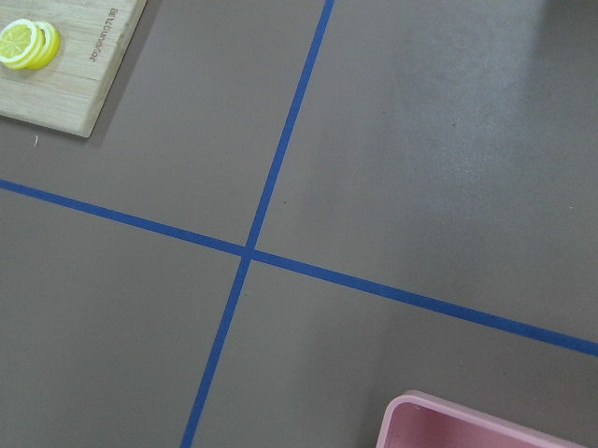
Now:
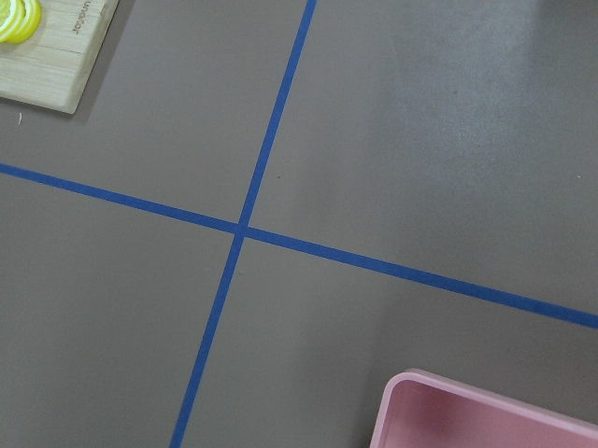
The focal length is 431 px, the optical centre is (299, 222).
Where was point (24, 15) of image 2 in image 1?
[44, 43]
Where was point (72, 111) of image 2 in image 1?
[87, 135]
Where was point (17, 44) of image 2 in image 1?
[36, 70]
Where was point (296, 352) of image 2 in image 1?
[300, 372]
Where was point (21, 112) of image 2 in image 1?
[37, 135]
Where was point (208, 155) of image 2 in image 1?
[218, 180]
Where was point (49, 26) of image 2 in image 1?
[67, 54]
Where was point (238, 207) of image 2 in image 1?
[245, 231]
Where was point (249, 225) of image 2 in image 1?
[256, 248]
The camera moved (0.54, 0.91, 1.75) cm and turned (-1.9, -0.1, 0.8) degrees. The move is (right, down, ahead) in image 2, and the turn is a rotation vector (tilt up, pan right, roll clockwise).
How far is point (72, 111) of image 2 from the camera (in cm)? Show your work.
Same point in image 1: (87, 135)
Lens distortion: small
Without the rotation = (87, 135) rotated by (1.9, 0.1, -0.8) degrees = (85, 123)
Parallax in x = 85 - 72 = 13 px
Pixels from centre = 85 - 299 = -214 px
Depth = (focal length * move right - pixels from centre * move ahead) / parallax = (431 * 0.54 - (-214) * 1.75) / 13 = (232.74 - (-374.5)) / 13 = 607.24 / 13 = 46.7 cm
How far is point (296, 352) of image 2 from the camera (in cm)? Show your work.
Same point in image 1: (300, 372)
Lens distortion: small
Without the rotation = (300, 372) rotated by (1.9, 0.1, -0.8) degrees = (303, 356)
Parallax in x = 303 - 296 = 7 px, too small to triangulate
Depth ≈ 37.6 cm
